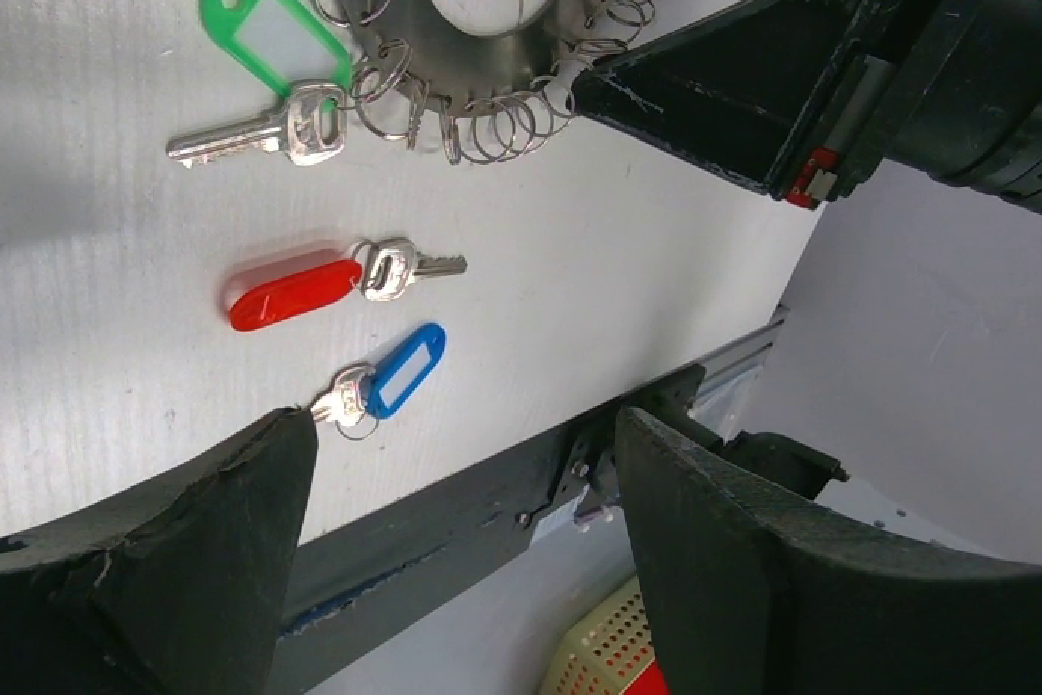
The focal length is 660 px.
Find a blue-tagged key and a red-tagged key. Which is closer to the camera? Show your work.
Blue-tagged key: at (413, 361), depth ~ 26.7 cm
Red-tagged key: at (301, 293), depth ~ 20.6 cm
Depths: 20.6 < 26.7
Closer: red-tagged key
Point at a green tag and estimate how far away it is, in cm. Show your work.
Location: (257, 18)
Edges: (245, 65), (304, 6)
Span in the image = sqrt((304 - 245)**2 + (65 - 6)**2) = 83 px
Physical span ~ 2.1 cm
Depth = focal length * physical span / span in the image = 660 * 2.1 / 83 = 16.7 cm
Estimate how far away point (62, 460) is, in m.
0.181
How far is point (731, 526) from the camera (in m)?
0.083
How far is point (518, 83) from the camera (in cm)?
23.4
